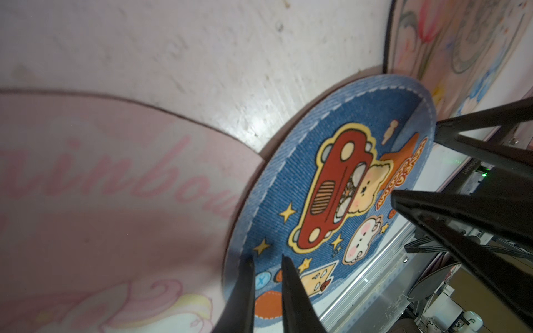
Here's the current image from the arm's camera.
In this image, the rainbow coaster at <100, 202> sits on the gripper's left.
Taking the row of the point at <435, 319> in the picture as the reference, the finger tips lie above it.
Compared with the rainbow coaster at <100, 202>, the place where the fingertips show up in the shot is lower.
